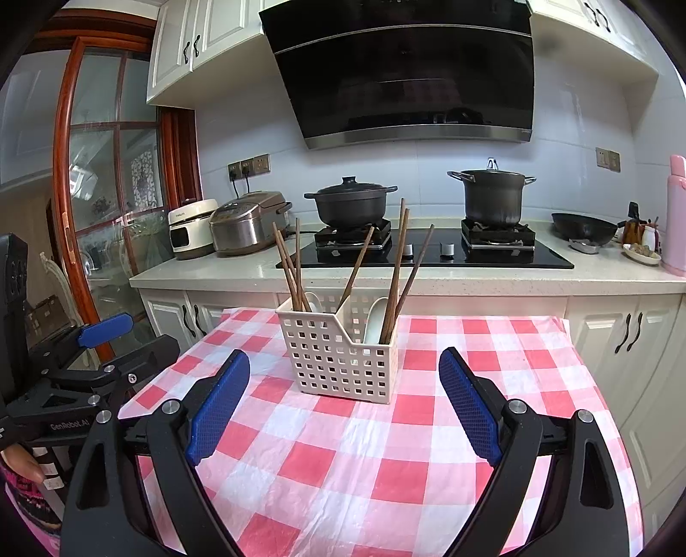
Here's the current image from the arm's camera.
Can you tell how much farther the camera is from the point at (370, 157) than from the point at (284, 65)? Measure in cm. Depth difference is 32.6 centimeters.
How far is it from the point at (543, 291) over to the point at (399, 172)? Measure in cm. ~75.7 centimeters
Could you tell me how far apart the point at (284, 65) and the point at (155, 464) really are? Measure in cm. Estimated: 106.3 centimeters.
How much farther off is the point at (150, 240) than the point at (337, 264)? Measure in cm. 60.1 centimeters farther.
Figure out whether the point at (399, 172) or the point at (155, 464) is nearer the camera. The point at (155, 464) is in front.
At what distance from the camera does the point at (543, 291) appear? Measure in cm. About 45.2 centimeters.
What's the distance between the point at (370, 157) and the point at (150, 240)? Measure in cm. approx 132.0 centimeters
